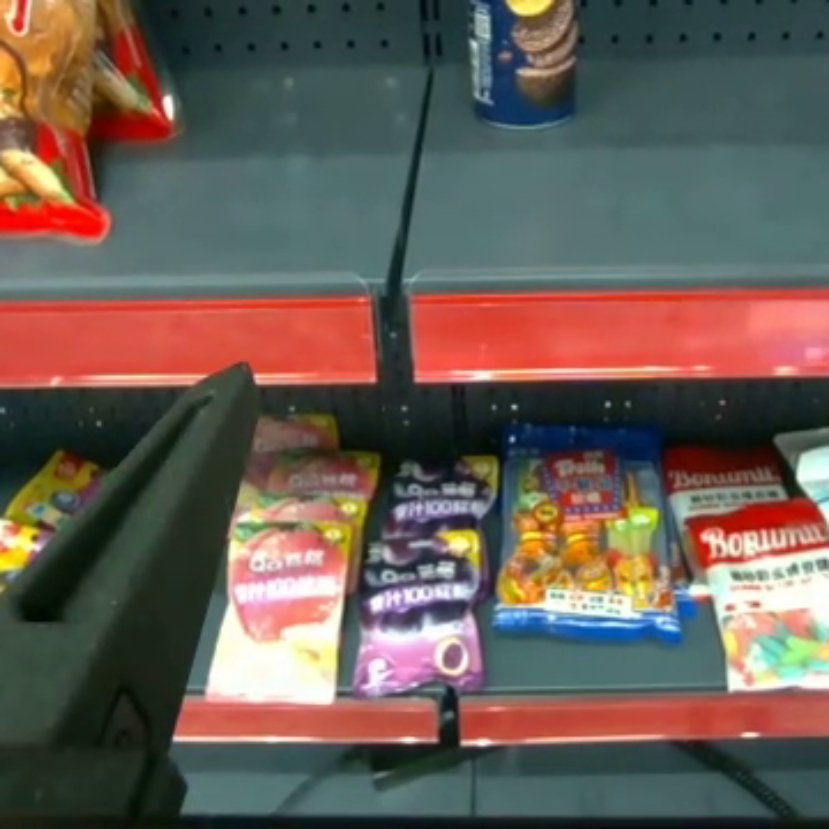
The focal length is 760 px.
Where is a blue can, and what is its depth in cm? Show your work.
Pixel: (510, 81)
Edges: (473, 64), (574, 64)
Size in the image = 574 - 473 = 101 px
Physical size ≈ 6.0 cm
Depth = focal length · physical size / size in the image = 760 · 6.0 / 101 = 45.1 cm
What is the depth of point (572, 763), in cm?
97.4
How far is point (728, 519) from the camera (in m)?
0.70
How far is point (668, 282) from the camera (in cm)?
33.5
